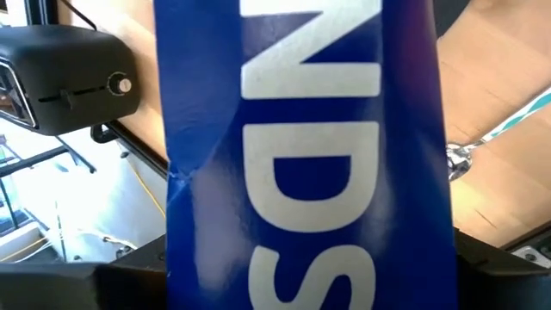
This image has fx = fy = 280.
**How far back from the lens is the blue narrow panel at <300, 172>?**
The blue narrow panel at <300, 172> sits about 5.6cm away.

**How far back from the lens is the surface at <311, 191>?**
The surface at <311, 191> sits about 5.7cm away.

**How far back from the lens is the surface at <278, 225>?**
The surface at <278, 225> sits about 5.7cm away.

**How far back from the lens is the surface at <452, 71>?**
The surface at <452, 71> sits about 28.9cm away.

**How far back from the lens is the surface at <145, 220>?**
The surface at <145, 220> sits about 252.0cm away.

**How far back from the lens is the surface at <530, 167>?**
The surface at <530, 167> sits about 29.2cm away.

